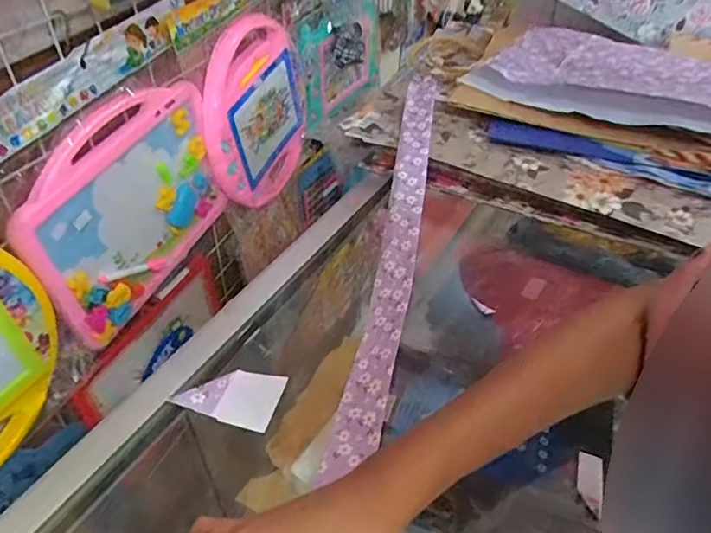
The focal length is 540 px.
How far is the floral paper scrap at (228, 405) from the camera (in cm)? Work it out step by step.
Edges: (168, 400), (266, 429)
Physical span ~ 7.1 cm
Span in pixels = sqrt((266 - 168)**2 + (429 - 400)**2) = 102 px
Depth = focal length * physical span / span in pixels = 540 * 7.1 / 102 = 37.6 cm
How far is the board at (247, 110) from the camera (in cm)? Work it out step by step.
Edges: (248, 14), (258, 208)
Physical span ~ 30.3 cm
Span in pixels = sqrt((258 - 248)**2 + (208 - 14)**2) = 194 px
Depth = focal length * physical span / span in pixels = 540 * 30.3 / 194 = 84.3 cm
